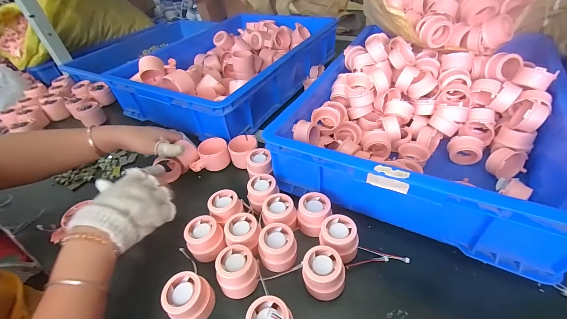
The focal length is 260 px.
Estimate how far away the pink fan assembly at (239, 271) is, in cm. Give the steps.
Edge pixels: (236, 244), (236, 299)
True size ≈ 7.4 cm
Apparent size = 299 - 244 = 55 px
Depth = focal length * true size / apparent size = 260 * 7.4 / 55 = 35.0 cm
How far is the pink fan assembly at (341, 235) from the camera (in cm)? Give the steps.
Edge pixels: (344, 215), (344, 263)
True size ≈ 7.0 cm
Apparent size = 263 - 215 = 48 px
Depth = focal length * true size / apparent size = 260 * 7.0 / 48 = 37.9 cm
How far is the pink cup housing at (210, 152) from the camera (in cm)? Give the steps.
Edge pixels: (191, 163), (230, 163)
True size ≈ 8.1 cm
Apparent size = 230 - 191 = 39 px
Depth = focal length * true size / apparent size = 260 * 8.1 / 39 = 54.0 cm
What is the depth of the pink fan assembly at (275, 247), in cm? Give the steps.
Edge pixels: (277, 222), (277, 272)
True size ≈ 7.1 cm
Apparent size = 272 - 222 = 50 px
Depth = focal length * true size / apparent size = 260 * 7.1 / 50 = 36.9 cm
